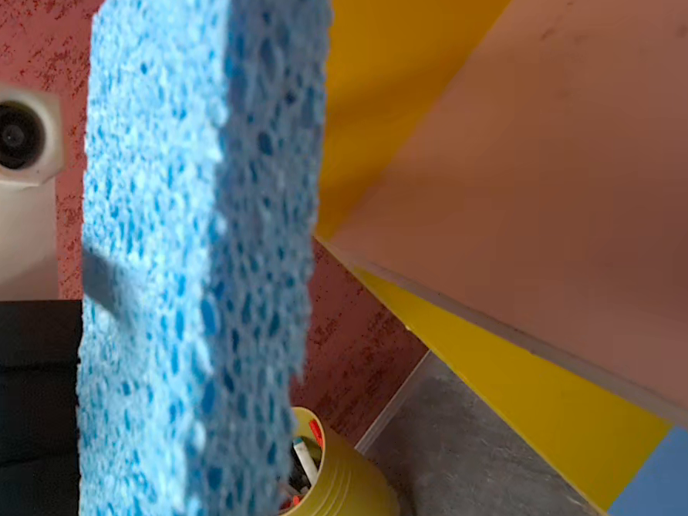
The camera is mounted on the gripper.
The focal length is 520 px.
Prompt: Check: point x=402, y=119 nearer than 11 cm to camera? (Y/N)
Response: N

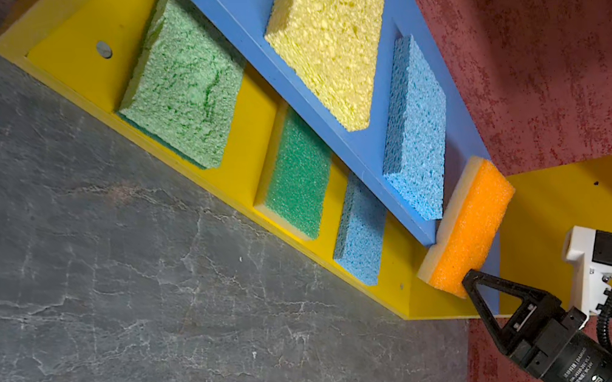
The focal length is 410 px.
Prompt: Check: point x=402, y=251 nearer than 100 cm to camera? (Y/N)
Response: Y

